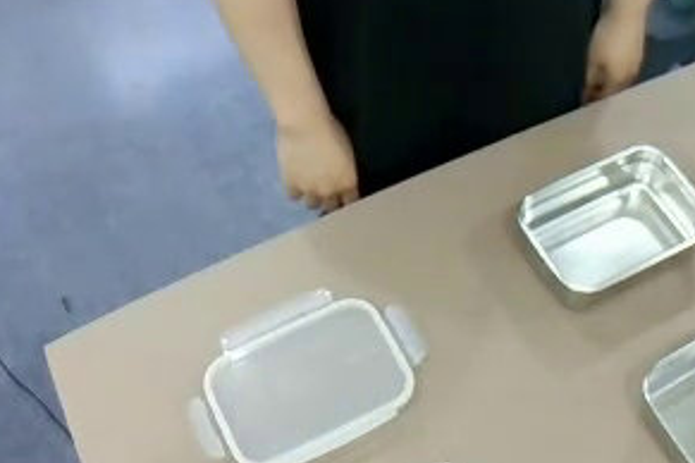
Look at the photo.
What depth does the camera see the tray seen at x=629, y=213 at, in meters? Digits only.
0.924
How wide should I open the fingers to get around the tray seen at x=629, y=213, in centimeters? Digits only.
12.3
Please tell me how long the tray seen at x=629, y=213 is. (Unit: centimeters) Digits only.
17.8
